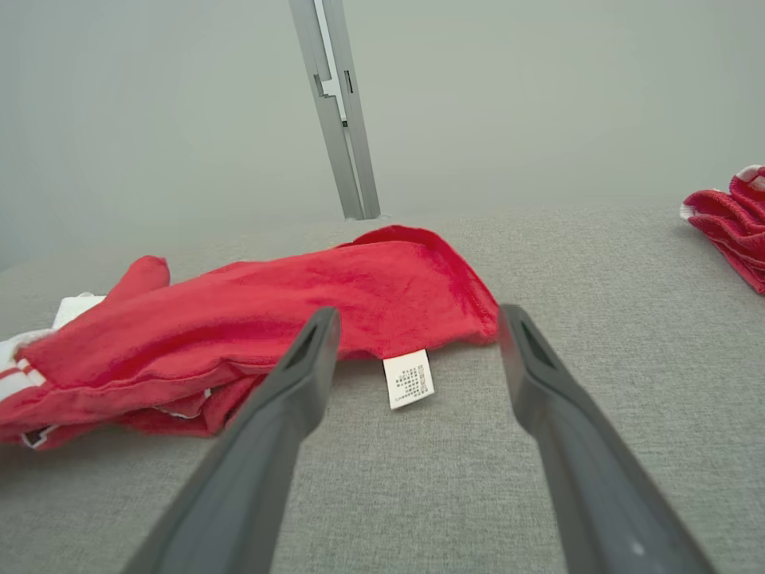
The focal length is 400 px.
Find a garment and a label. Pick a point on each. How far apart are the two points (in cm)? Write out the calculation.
Garment: pixel (154, 365), depth ~ 20.6 cm
Label: pixel (409, 375), depth ~ 22.7 cm
Offset across the image ~ 13.5 cm
Depth offset = 22.7 - 20.6 = 2.1 cm
Distance = sqrt(offset across the image**2 + depth offset**2) = sqrt(13.5**2 + 2.1**2) = 13.7 cm
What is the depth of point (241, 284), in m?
0.236
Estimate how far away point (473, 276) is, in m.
0.259
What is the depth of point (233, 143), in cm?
74.3
